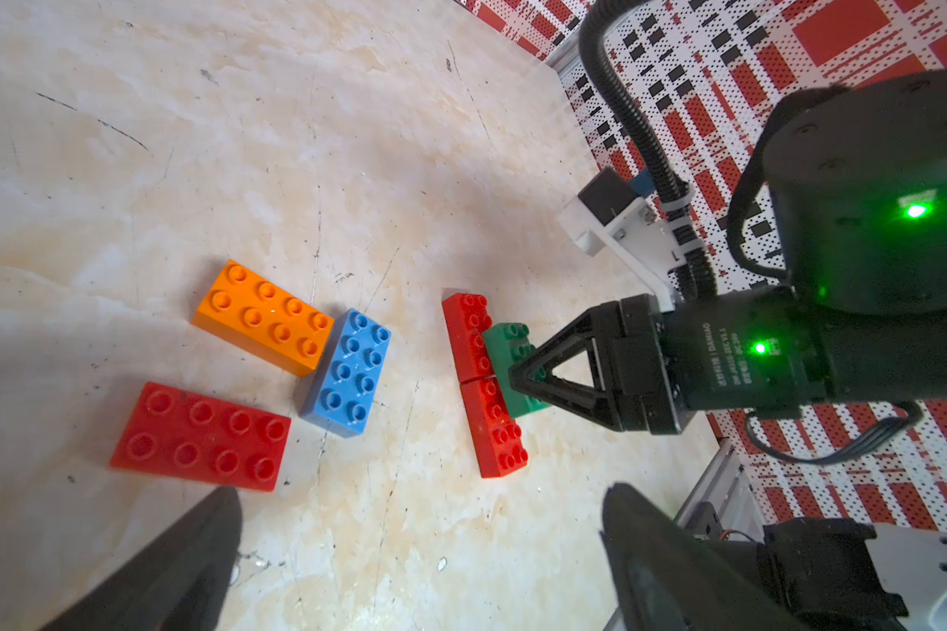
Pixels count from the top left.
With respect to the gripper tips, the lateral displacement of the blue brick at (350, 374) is 3.8 cm to the left.
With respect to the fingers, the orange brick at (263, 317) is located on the left.
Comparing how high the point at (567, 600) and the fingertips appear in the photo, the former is lower.
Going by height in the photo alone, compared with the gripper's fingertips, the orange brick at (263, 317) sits higher.
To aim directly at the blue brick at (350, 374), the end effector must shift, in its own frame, down.
